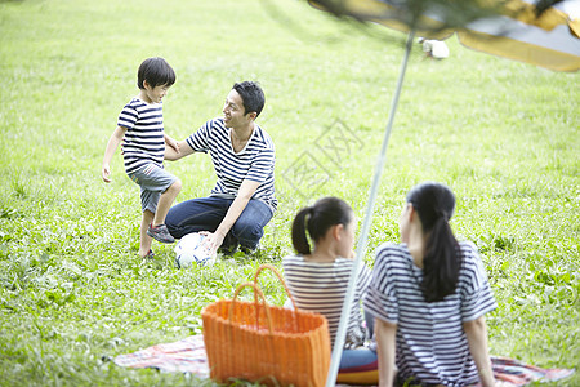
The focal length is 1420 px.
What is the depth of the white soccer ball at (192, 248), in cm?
1131.2
